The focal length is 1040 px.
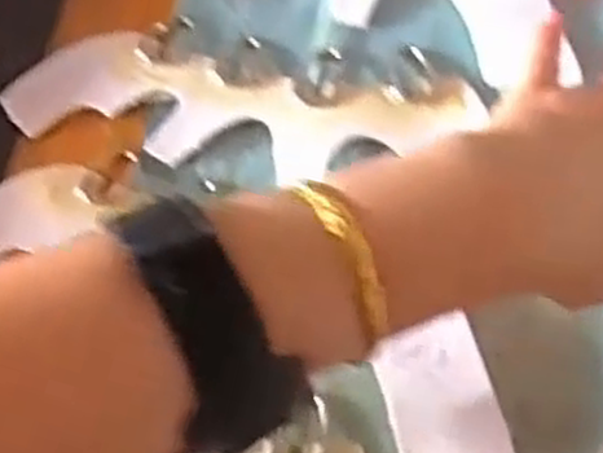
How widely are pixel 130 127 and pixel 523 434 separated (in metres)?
0.198

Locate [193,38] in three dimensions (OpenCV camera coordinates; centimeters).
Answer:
(-4.6, -8.1, 44.5)

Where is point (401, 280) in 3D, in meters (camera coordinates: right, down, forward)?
(0.027, 0.014, 0.277)

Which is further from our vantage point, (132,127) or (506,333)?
(132,127)

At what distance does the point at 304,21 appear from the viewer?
0.448 metres

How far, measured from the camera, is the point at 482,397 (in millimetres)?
356

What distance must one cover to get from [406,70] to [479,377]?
0.455ft

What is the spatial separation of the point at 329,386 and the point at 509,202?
4.71 inches

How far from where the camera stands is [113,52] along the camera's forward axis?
17.54 inches

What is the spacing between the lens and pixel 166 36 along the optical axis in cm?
44.1

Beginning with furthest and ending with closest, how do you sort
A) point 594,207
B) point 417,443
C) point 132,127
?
point 132,127 → point 417,443 → point 594,207

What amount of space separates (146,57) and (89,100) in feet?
0.100

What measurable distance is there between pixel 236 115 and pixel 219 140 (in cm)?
1.3

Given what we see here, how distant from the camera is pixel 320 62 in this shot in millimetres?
436

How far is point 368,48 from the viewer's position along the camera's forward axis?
0.439 metres

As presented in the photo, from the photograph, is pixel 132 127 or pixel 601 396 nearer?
pixel 601 396

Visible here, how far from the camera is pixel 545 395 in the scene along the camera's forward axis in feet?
1.207

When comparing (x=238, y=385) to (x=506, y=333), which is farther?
(x=506, y=333)

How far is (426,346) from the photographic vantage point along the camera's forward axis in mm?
368

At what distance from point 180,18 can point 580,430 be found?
236 millimetres

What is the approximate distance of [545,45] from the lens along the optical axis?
39.3 cm

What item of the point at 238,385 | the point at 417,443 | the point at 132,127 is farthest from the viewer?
the point at 132,127

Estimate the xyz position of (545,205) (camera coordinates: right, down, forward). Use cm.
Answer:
(7.0, -0.6, 29.3)
